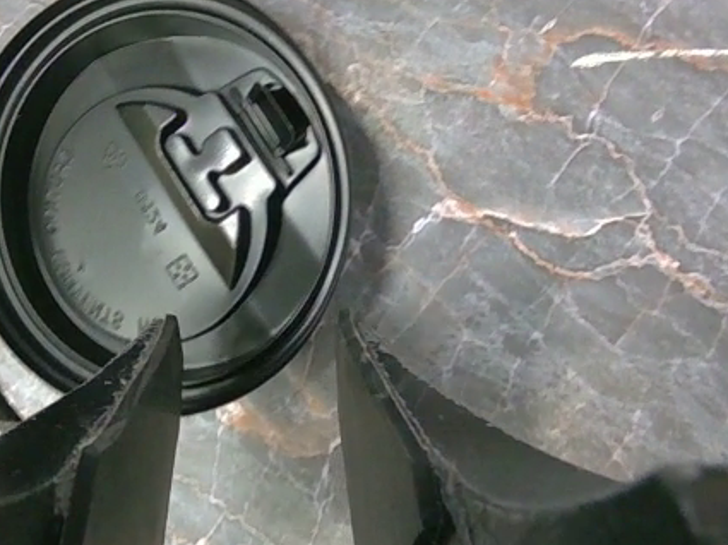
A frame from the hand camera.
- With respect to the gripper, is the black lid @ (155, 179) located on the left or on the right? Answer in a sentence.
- In this image, the black lid @ (155, 179) sits on the gripper's left.
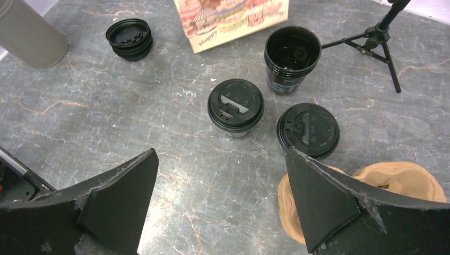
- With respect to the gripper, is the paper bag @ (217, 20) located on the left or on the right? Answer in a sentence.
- In this image, the paper bag @ (217, 20) sits on the gripper's left.
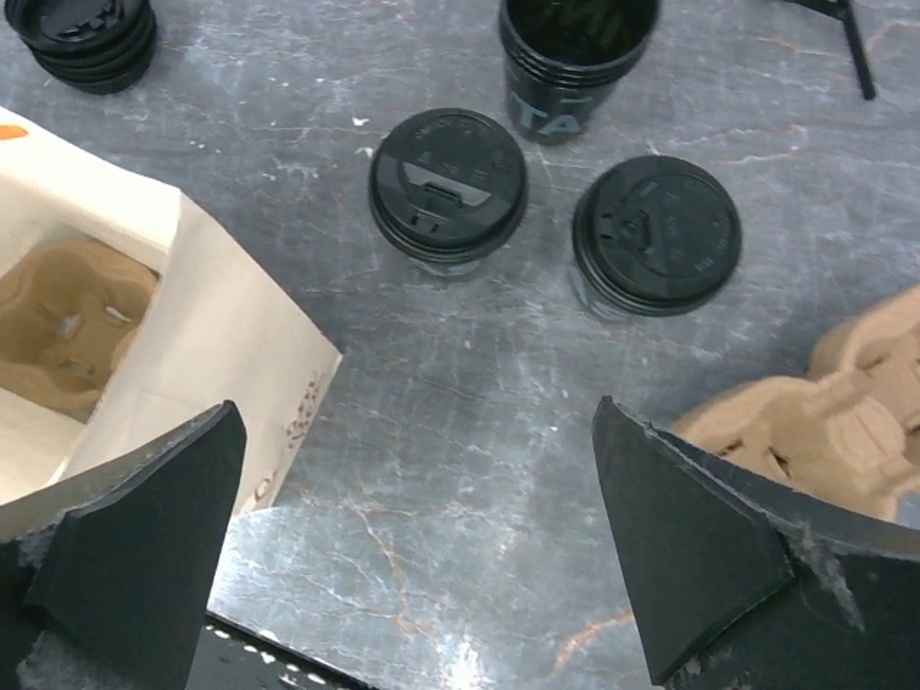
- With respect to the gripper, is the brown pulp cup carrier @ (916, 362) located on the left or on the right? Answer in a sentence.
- In this image, the brown pulp cup carrier @ (916, 362) sits on the gripper's right.
